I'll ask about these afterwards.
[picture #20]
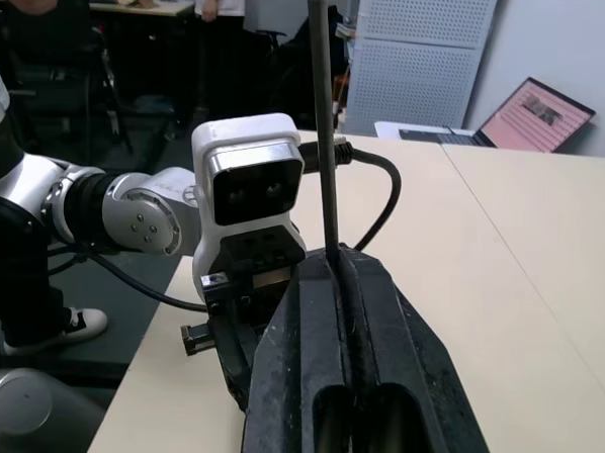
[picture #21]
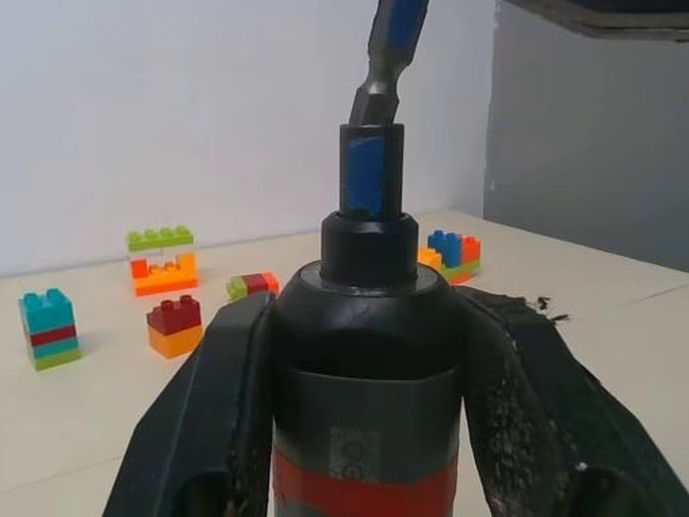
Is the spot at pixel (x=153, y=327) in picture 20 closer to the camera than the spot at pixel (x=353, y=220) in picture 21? no
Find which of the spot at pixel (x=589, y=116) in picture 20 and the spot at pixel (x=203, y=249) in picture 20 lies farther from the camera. the spot at pixel (x=589, y=116) in picture 20
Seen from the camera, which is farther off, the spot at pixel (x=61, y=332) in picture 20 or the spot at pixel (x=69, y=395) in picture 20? the spot at pixel (x=61, y=332) in picture 20
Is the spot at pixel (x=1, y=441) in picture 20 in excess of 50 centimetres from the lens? no
